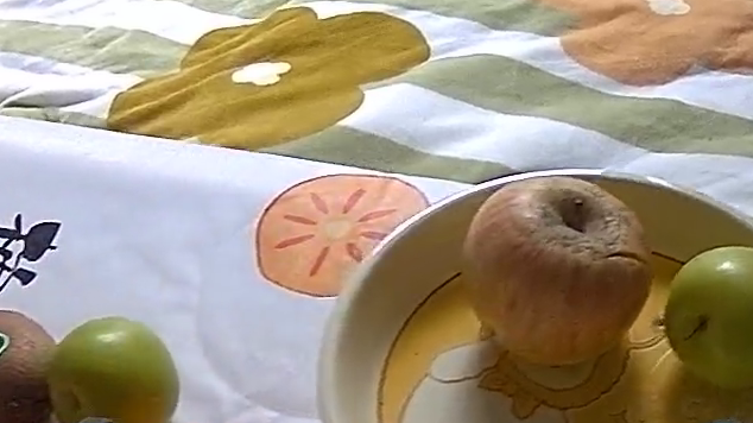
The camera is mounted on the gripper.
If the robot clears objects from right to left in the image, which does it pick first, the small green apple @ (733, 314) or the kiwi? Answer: The small green apple
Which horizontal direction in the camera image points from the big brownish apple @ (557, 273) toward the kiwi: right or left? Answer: Left
